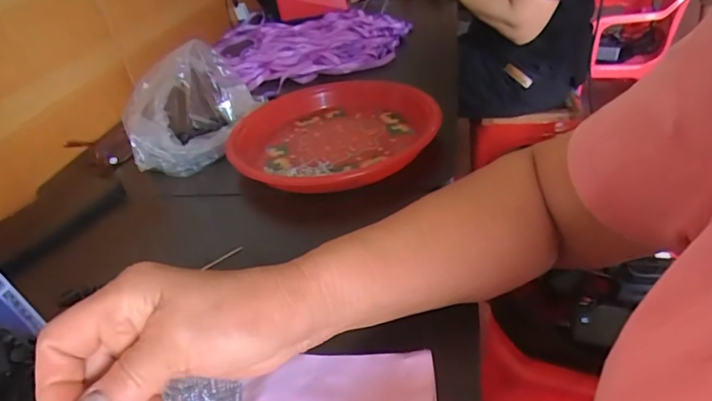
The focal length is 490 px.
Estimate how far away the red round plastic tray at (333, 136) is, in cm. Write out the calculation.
Endpoints: (226, 156), (442, 117)
True size ≈ 25.2 cm
Size in the image = √((442 − 226)² + (156 − 117)²) = 219 px
Depth = focal length × true size ÷ size in the image = 490 × 25.2 ÷ 219 = 56.4 cm
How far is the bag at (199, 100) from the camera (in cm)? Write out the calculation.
Endpoints: (134, 163), (237, 74)
True size ≈ 16.0 cm
Size in the image = √((237 − 134)² + (163 − 74)²) = 136 px
Depth = focal length × true size ÷ size in the image = 490 × 16.0 ÷ 136 = 57.6 cm
